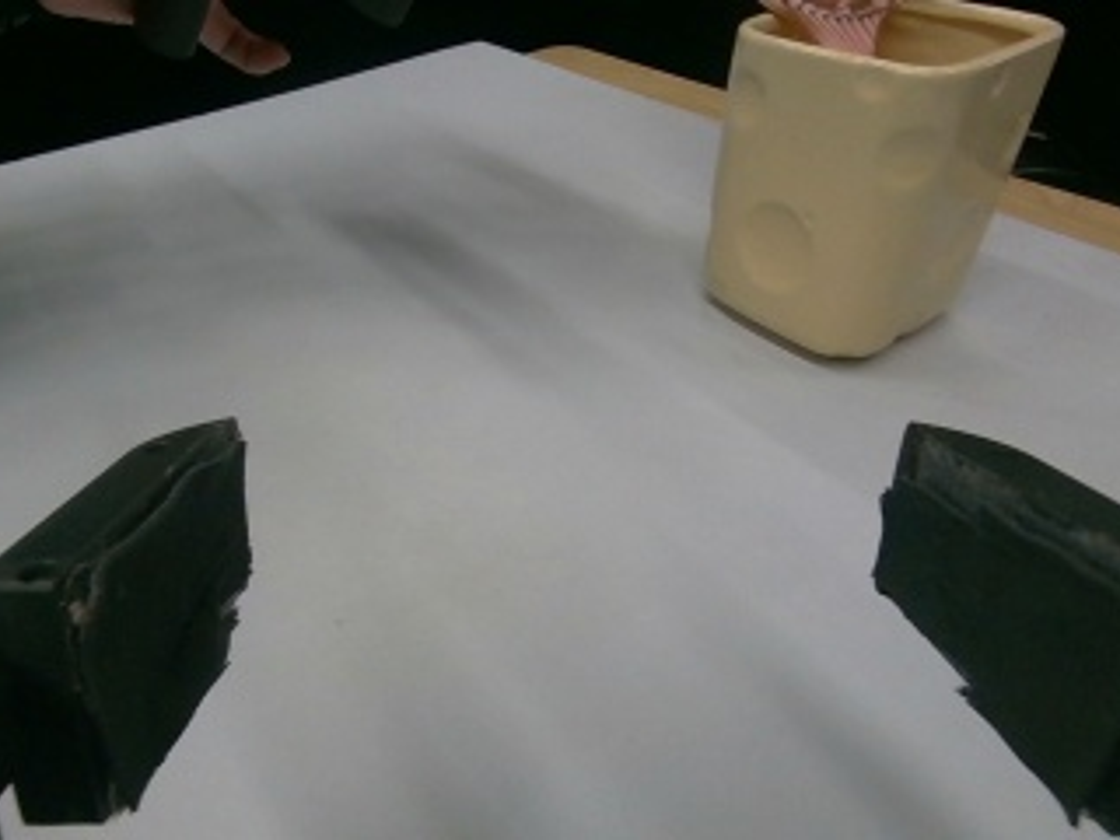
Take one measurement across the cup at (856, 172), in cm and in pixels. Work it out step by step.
True span ≈ 9.6 cm
Edges: (722, 149), (998, 197)
Apparent span = √((998 − 722)² + (197 − 149)²) = 280 px
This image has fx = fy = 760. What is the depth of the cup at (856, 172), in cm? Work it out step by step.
Distance = focal length × true span / apparent span = 760 × 9.6 / 280 = 26.1 cm
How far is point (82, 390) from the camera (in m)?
0.305
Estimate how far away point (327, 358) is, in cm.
31.2
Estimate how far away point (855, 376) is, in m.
0.285
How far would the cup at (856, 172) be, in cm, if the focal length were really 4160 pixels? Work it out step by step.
Distance = focal length × true span / apparent span = 4160 × 9.6 / 280 = 142.6 cm
